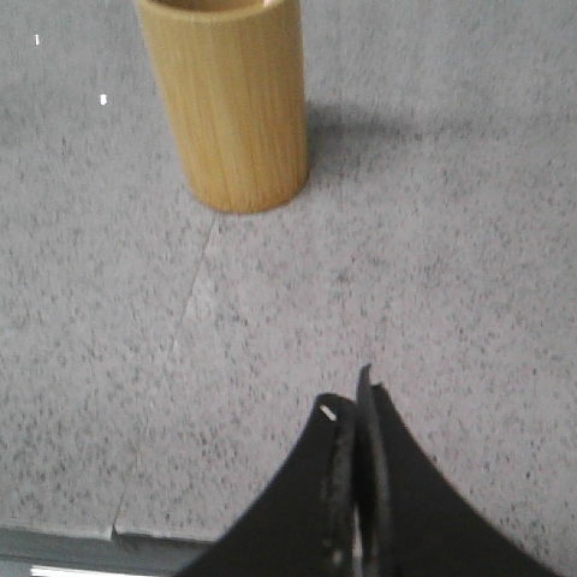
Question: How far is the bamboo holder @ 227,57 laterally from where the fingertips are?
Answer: Left by 5.8 cm.

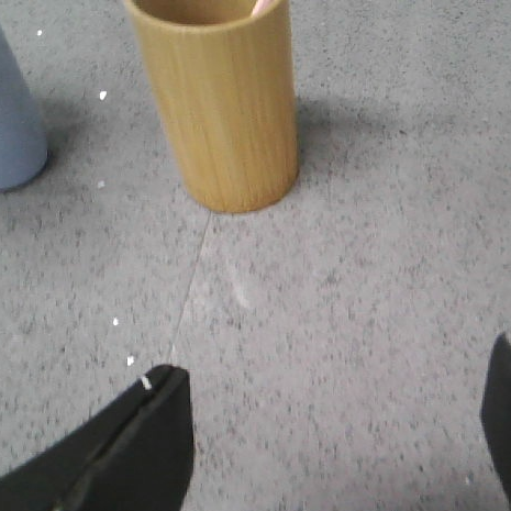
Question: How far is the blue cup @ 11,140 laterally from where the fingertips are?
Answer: Left by 19.8 cm.

